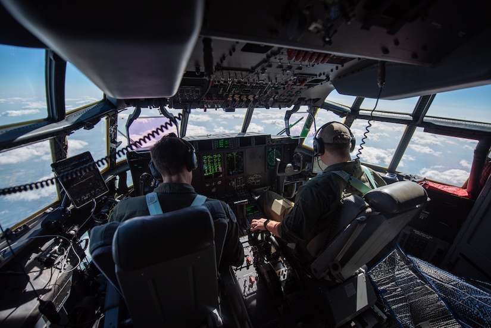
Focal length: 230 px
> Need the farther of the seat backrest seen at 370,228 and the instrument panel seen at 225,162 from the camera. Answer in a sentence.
Of the pair the seat backrest seen at 370,228 and the instrument panel seen at 225,162, the one farther out is the instrument panel.
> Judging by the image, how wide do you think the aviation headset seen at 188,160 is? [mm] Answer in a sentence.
Measured across, the aviation headset seen at 188,160 comes to 168 millimetres.
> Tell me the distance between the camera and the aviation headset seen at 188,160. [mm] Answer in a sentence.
From the viewpoint of this photo, the aviation headset seen at 188,160 is 1002 millimetres away.
